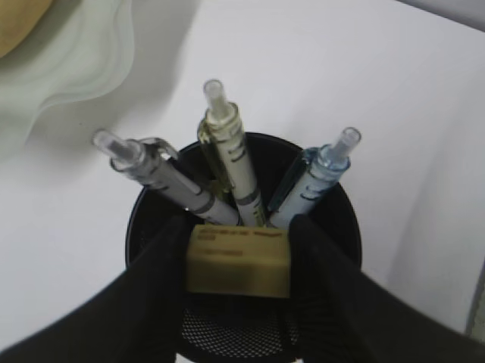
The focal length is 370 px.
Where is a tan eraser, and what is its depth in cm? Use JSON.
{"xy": [231, 260], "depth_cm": 10.6}
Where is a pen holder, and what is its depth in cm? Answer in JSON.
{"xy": [226, 328], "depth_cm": 14.4}
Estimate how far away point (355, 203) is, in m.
0.220
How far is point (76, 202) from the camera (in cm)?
22.7
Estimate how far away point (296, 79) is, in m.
0.232
